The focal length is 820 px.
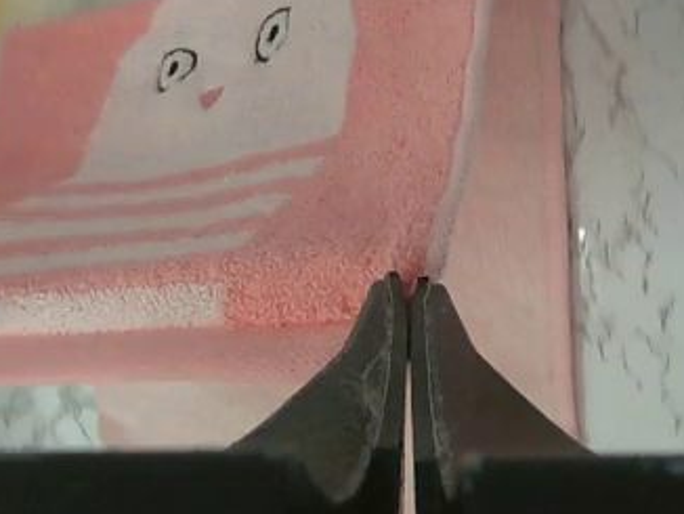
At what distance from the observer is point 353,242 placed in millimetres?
171

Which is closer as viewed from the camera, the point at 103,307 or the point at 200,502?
the point at 200,502

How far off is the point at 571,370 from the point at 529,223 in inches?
1.94

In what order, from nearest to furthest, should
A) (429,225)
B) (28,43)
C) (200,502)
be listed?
1. (200,502)
2. (429,225)
3. (28,43)

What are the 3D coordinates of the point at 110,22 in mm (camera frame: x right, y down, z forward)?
(-94, -96, 338)

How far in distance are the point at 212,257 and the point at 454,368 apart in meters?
0.107

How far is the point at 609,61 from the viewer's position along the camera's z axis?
0.237 m

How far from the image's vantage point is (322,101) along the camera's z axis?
23.7 centimetres

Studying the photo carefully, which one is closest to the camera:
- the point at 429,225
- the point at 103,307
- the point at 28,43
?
the point at 429,225

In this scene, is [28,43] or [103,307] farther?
[28,43]

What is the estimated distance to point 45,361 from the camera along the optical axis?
225 millimetres

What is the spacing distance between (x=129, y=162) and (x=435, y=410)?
224mm

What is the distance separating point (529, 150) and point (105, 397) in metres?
0.254

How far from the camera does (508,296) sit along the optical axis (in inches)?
10.31

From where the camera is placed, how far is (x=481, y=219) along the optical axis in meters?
0.258

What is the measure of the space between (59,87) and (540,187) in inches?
7.96

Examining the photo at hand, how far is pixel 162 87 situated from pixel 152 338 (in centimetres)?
13.3

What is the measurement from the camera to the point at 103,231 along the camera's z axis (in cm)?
24.8

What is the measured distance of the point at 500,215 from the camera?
0.841 ft

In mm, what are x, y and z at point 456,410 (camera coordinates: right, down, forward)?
(12, 16, 88)

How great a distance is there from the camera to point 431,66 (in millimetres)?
204

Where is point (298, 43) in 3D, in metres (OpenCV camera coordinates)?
(-0.014, -0.069, 0.262)

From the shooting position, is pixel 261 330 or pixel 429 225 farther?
pixel 261 330
